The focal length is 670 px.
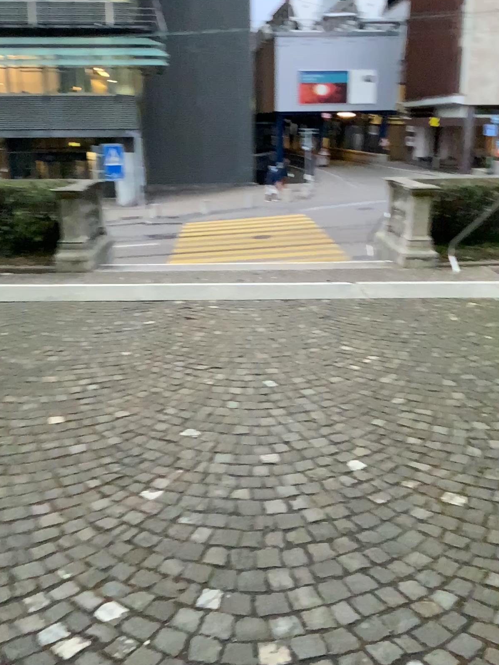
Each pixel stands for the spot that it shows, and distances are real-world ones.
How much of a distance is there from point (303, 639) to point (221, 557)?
488 millimetres

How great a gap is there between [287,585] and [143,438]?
52.3 inches

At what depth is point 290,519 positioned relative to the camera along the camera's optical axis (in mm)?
2688

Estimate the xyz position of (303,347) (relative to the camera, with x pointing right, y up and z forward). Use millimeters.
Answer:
(388, -110, 4810)

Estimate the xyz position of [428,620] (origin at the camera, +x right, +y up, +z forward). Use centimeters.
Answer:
(56, -91, 213)

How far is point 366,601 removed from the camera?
7.27ft

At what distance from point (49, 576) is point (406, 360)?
2.90 m

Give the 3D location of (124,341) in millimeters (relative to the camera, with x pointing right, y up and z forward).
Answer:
(-927, -66, 4944)

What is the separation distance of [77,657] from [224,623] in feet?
1.48

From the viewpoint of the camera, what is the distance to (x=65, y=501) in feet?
9.28

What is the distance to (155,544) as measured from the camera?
252cm

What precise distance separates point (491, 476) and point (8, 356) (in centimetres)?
324

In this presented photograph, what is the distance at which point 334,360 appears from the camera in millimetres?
4559

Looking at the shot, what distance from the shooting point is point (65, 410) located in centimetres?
376

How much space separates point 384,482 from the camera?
297 centimetres

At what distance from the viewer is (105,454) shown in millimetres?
3236

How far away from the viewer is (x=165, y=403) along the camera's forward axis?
12.6 feet
